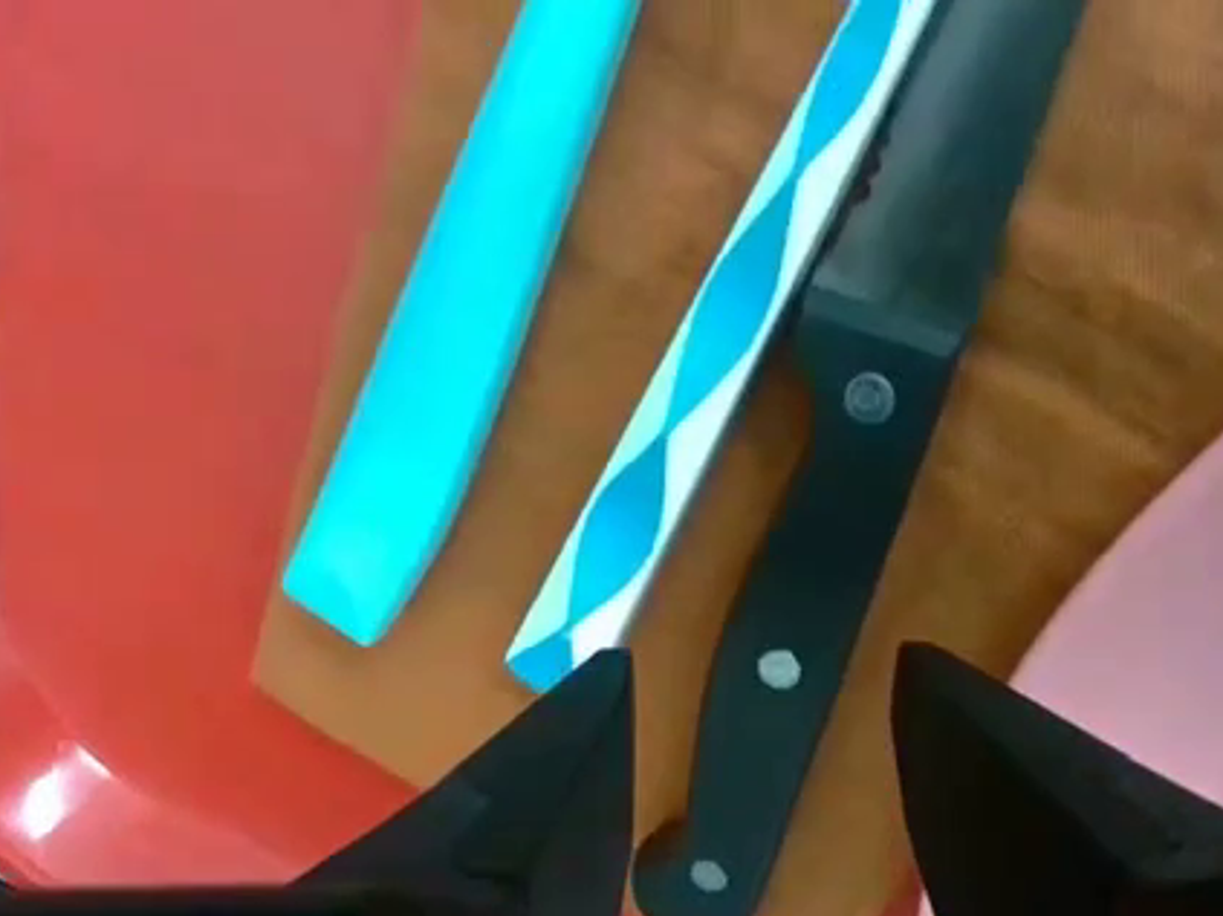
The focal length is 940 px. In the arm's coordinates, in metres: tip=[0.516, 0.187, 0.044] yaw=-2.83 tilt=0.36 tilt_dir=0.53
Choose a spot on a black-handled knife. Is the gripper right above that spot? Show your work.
Black-handled knife: pixel (842, 460)
Spot straight below the gripper: (798, 609)
Gap right in the picture ≈ 0.004 m
Gap up in the picture ≈ 0.022 m
Picture right, in the arm's axes = (cos(yaw), sin(yaw)) = (cos(-2.83), sin(-2.83)) = (-0.952, -0.307)
Picture up, in the arm's axes = (-sin(yaw), cos(yaw)) = (0.307, -0.952)
Move = gap right × picture right + gap up × picture up = 0.004 × (-0.952, -0.307) + 0.022 × (0.307, -0.952) = (0.003, -0.022) m
Goal = tip + move = (0.516, 0.187) + (0.003, -0.022) = (0.519, 0.165) m
Distance to move = √(0.003² + (-0.022)²) = 0.022 m
Lined up (within 0.02 m)? 0.022 ≥ 0.02, so no
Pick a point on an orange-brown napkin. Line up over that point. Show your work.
Orange-brown napkin: pixel (1175, 261)
Spot straight below the gripper: (798, 609)
Gap right in the picture ≈ 0.036 m
Gap up in the picture ≈ 0.047 m
Picture right, in the arm's axes = (cos(yaw), sin(yaw)) = (cos(-2.83), sin(-2.83)) = (-0.952, -0.307)
Picture up, in the arm's axes = (-sin(yaw), cos(yaw)) = (0.307, -0.952)
Move = gap right × picture right + gap up × picture up = 0.036 × (-0.952, -0.307) + 0.047 × (0.307, -0.952) = (-0.020, -0.056) m
Goal = tip + move = (0.516, 0.187) + (-0.020, -0.056) = (0.496, 0.131) m
Distance to move = √((-0.020)² + (-0.056)²) = 0.059 m
Lined up before moving (within 0.02 m)? 0.059 ≥ 0.02, so no
